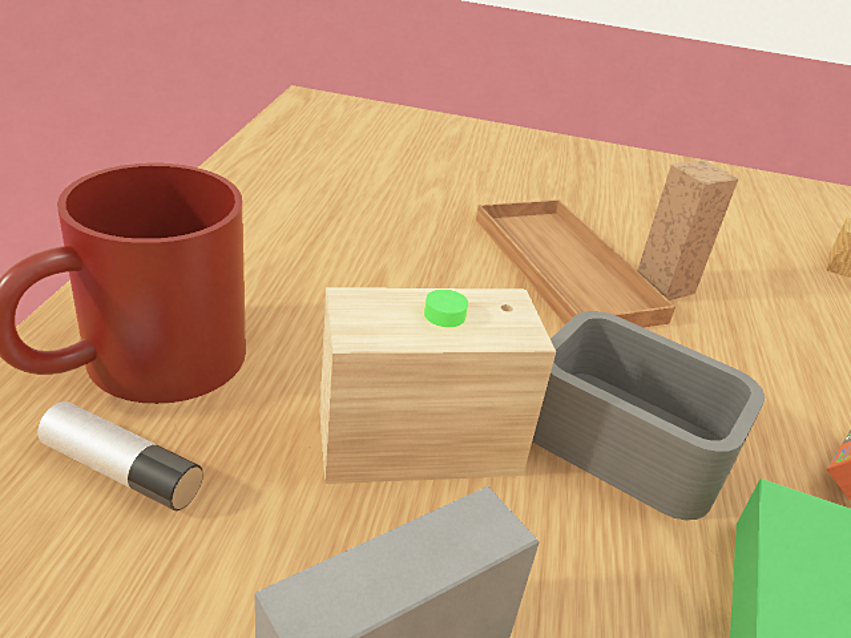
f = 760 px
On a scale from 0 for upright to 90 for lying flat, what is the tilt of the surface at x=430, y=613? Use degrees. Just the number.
0
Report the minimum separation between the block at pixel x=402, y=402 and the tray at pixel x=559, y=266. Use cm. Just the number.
7.9
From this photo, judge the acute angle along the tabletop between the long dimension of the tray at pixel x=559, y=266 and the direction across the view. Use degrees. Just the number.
69
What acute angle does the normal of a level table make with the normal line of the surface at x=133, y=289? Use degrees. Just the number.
90
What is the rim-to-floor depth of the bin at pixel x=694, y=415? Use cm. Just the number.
3.3
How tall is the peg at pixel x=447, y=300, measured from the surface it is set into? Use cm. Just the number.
0.7
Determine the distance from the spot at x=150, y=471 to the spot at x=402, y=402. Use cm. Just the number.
9.5
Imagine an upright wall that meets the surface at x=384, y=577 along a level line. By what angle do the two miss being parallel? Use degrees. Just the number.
90
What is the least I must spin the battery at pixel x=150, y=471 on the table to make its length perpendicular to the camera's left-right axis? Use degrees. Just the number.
69
